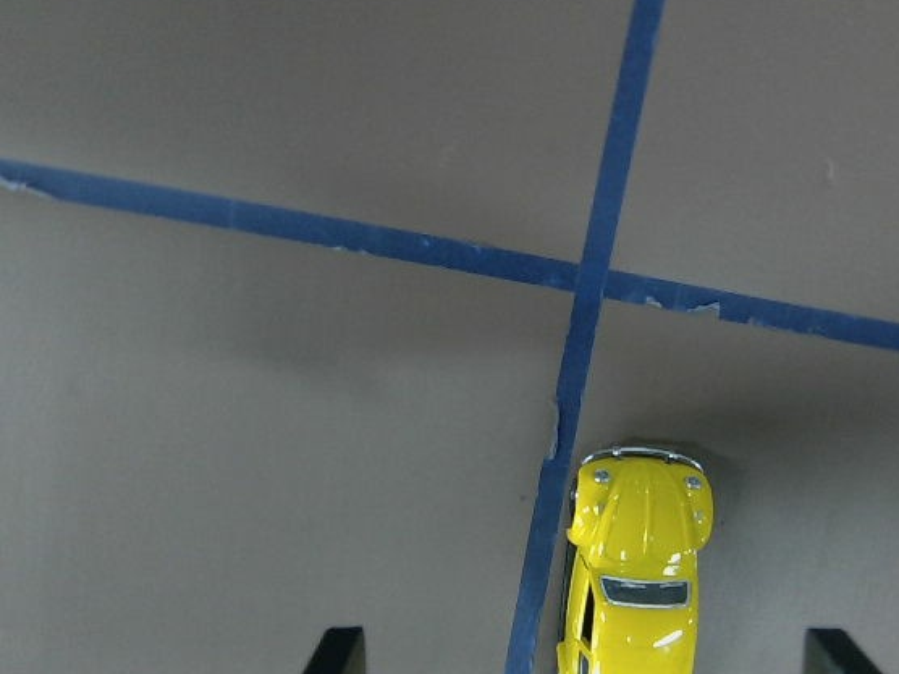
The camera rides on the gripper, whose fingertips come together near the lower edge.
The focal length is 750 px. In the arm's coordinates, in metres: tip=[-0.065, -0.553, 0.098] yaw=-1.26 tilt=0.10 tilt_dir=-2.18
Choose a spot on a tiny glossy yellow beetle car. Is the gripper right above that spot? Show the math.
Tiny glossy yellow beetle car: pixel (641, 498)
Where the gripper would land: (540, 491)
Error right in the picture ≈ 0.028 m
Error up in the picture ≈ 0.007 m
Picture right, in the arm's axes = (cos(yaw), sin(yaw)) = (cos(-1.26), sin(-1.26)) = (0.306, -0.952)
Picture up, in the arm's axes = (-sin(yaw), cos(yaw)) = (0.952, 0.306)
Move = error right * picture right + error up * picture up = 0.028 * (0.306, -0.952) + 0.007 * (0.952, 0.306) = (0.015, -0.025) m
New position = tip + move = (-0.065, -0.553) + (0.015, -0.025) = (-0.050, -0.578) m
Distance to move = sqrt(0.015^2 + (-0.025)^2) = 0.029 m
Lined up (within 0.02 m)? 0.029 >= 0.02, so no
